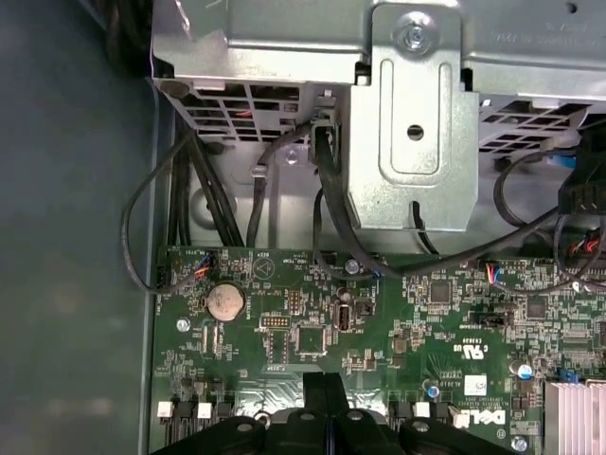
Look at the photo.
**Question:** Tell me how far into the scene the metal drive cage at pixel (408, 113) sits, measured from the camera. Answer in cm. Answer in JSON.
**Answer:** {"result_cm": 13.7}

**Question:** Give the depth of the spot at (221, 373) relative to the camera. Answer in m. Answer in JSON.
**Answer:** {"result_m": 0.210}

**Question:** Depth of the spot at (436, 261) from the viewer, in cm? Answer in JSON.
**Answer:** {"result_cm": 21.0}

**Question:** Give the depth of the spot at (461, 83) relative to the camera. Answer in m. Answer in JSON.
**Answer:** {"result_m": 0.141}

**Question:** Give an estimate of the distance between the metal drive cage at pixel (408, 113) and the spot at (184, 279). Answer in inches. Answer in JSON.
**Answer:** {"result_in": 5.3}

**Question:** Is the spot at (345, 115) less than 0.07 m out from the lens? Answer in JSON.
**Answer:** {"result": false}

